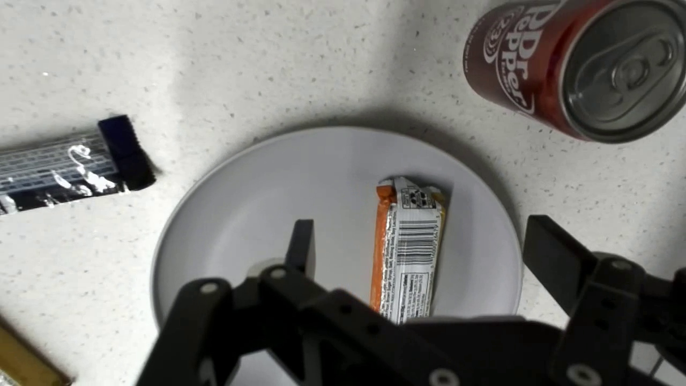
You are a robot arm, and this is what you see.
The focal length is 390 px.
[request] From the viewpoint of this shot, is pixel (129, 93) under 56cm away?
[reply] Yep.
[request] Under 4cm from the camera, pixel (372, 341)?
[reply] Nope.
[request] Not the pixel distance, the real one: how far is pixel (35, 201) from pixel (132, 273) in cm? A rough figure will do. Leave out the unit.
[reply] 8
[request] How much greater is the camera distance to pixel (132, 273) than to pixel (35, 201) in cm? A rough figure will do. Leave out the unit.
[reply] 4
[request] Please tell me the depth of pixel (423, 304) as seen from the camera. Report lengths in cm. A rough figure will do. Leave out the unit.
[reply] 27
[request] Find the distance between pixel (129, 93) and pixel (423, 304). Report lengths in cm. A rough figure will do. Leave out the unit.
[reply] 23
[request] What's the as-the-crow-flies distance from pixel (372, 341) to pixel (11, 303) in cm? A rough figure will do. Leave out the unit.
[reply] 32
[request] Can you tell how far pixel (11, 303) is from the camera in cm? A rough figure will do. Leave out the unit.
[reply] 28
